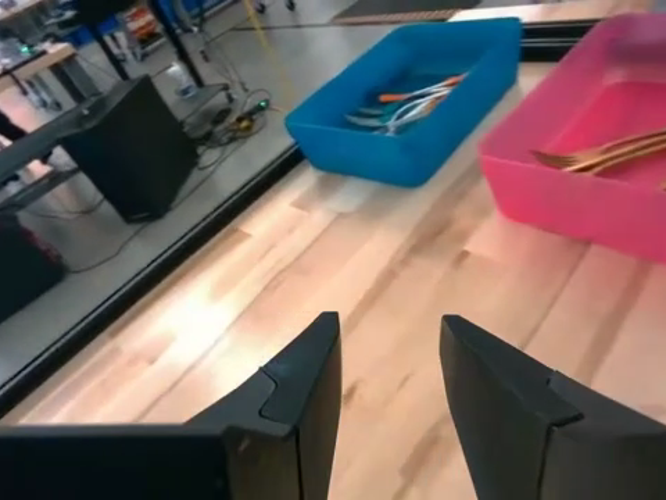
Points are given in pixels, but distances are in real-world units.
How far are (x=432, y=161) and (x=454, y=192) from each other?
0.043m

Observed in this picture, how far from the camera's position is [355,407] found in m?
0.304

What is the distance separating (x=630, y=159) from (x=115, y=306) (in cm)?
50.7

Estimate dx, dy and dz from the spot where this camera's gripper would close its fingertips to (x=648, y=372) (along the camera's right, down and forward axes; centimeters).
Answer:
(16.9, 5.1, 14.3)

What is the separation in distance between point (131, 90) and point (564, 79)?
2.445 meters

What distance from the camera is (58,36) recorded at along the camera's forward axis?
9.063ft

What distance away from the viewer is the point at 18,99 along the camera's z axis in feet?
9.210

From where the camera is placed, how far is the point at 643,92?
437mm

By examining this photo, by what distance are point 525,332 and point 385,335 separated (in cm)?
10.0

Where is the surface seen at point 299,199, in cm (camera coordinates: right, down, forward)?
(-3.9, -5.8, 52.0)

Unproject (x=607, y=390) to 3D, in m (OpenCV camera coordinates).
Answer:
(0.160, 0.082, 0.253)

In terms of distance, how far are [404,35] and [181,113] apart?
2.889 meters

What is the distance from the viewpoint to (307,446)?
64mm

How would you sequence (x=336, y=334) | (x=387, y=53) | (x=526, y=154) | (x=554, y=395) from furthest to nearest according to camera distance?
1. (x=387, y=53)
2. (x=526, y=154)
3. (x=336, y=334)
4. (x=554, y=395)

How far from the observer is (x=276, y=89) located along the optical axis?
3.316 meters

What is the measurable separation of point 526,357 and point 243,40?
4.936 metres

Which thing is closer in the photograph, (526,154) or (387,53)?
(526,154)

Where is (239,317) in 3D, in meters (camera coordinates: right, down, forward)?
(-0.085, 0.061, 0.410)

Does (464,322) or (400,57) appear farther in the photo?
(400,57)

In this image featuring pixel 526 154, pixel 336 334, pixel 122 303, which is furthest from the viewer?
pixel 122 303

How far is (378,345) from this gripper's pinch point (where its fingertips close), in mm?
232

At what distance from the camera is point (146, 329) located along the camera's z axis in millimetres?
445

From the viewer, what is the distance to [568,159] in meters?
0.395

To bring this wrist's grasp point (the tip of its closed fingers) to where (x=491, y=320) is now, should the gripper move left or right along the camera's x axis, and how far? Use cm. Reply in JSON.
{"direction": "right", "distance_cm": 9.9}

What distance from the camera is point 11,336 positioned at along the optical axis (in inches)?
85.04

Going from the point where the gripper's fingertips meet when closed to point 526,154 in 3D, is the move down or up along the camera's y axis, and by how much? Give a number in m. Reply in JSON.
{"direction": "up", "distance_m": 0.106}
